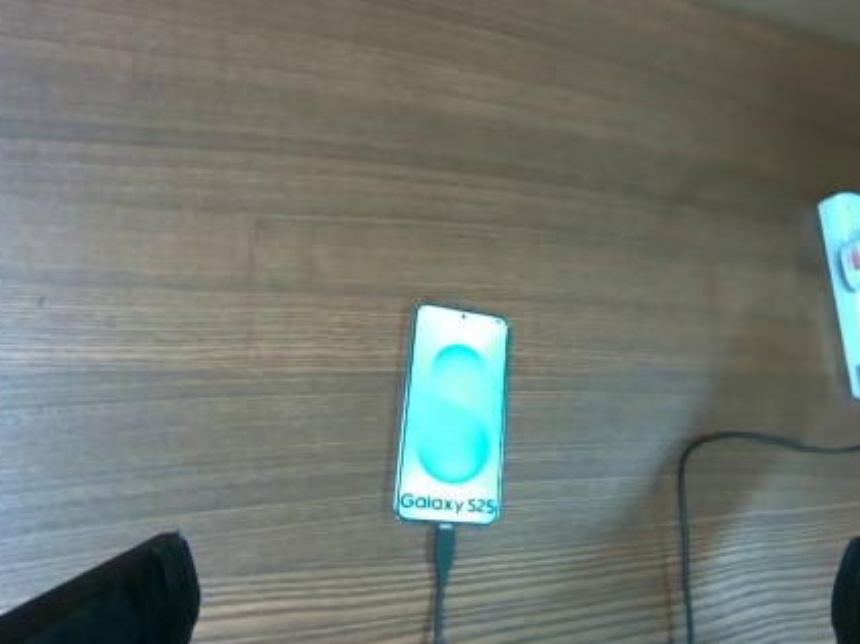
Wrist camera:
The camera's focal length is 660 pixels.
axial distance tip to the phone seen at (x=453, y=414)	305 mm.
the phone seen at (x=453, y=414) horizontal side vs hand	Left.
